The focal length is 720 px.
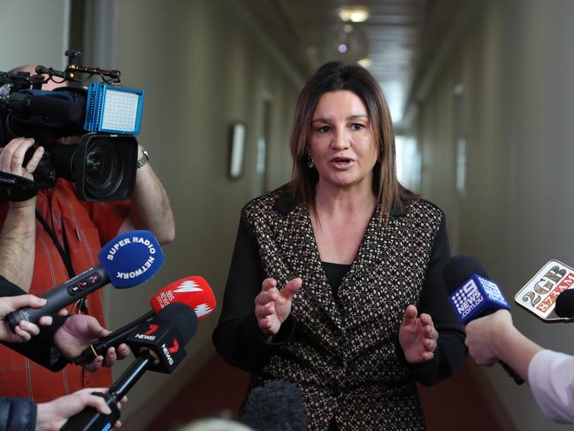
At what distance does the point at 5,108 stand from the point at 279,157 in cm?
844

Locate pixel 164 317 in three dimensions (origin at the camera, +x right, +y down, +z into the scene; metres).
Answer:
(-0.19, 0.16, 1.10)

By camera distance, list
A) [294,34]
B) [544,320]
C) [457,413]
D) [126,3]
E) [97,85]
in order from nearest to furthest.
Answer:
[544,320] → [97,85] → [126,3] → [457,413] → [294,34]

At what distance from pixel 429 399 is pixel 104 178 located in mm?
3726

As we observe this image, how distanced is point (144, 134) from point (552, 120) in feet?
6.69

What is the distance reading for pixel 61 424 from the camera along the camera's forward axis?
3.33 ft

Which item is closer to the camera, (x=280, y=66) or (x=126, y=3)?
(x=126, y=3)

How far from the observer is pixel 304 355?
64.8 inches

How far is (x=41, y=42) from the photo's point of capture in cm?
265

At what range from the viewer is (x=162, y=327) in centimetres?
107

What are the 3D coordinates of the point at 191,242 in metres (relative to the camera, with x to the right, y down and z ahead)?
(-0.67, 0.19, 5.04)

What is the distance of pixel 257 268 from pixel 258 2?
5279 mm

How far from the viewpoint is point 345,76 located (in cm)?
182

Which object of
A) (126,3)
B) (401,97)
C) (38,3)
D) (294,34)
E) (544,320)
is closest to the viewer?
(544,320)

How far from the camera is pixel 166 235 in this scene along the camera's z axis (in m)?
2.07

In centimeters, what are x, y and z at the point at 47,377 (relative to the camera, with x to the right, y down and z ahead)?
(-57, 39, 172)

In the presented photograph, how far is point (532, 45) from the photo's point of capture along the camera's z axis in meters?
3.66

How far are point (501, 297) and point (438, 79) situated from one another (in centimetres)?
921

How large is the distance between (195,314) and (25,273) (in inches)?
24.9

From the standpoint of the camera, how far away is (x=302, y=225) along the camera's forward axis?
177 centimetres

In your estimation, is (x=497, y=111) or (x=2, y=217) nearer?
(x=2, y=217)

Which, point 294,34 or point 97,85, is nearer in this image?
point 97,85

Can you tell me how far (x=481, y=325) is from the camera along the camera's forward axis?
115 centimetres
